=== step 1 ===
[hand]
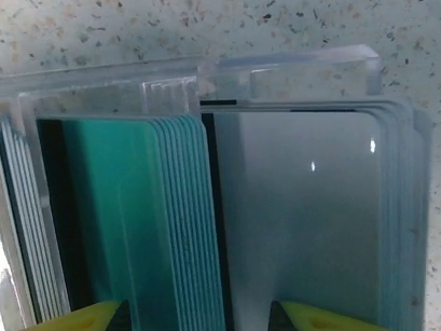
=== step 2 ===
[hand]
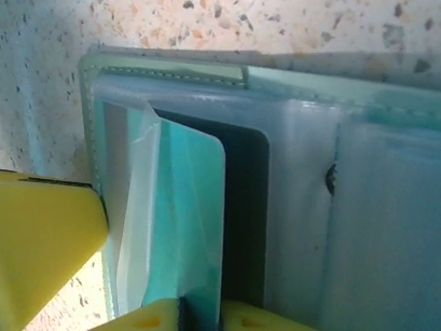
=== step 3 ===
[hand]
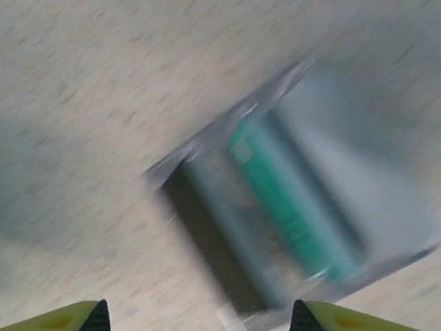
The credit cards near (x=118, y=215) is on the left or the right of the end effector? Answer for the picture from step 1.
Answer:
left
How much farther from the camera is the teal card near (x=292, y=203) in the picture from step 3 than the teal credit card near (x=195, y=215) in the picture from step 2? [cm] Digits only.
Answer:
10.8
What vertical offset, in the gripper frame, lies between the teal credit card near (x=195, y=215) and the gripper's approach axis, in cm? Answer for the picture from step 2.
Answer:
up: 2.6
